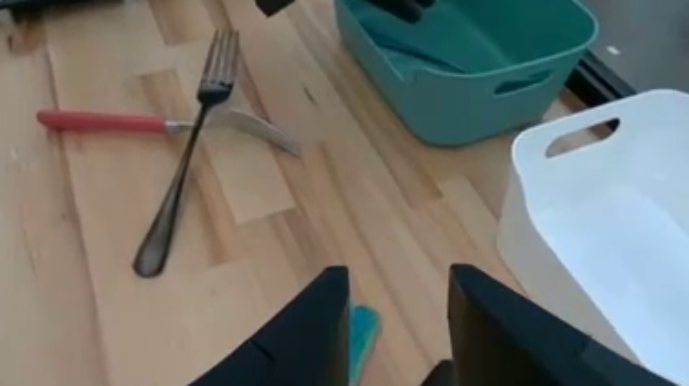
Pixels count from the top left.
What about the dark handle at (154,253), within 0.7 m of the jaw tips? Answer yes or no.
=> yes
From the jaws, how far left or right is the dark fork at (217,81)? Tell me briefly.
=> Should be 0.114 m left.
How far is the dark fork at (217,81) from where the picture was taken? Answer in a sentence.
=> That's 0.463 m.
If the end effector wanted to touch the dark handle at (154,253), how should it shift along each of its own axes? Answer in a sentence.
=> You'd move 0.131 m left, 0.112 m down and 0.230 m forward.
